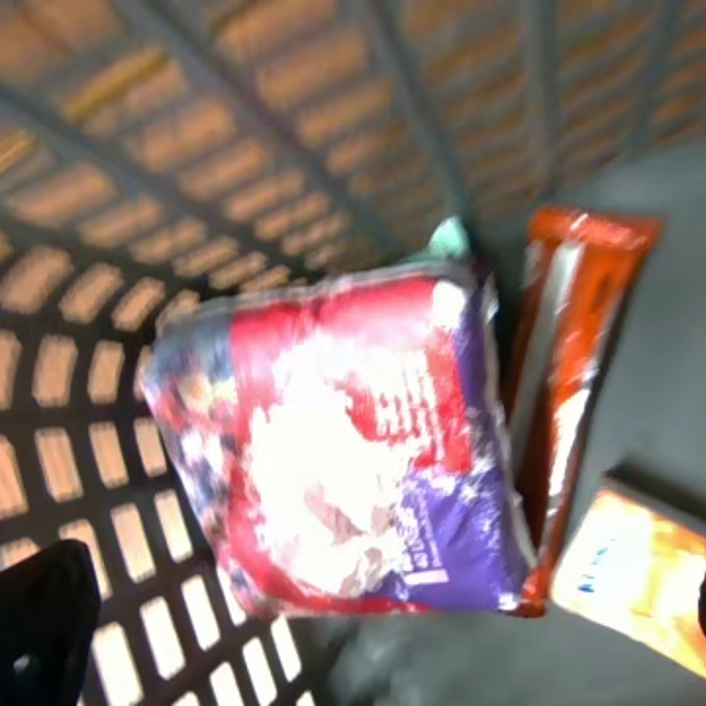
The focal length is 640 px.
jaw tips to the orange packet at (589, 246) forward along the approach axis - 193 millimetres
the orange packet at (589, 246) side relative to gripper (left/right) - right
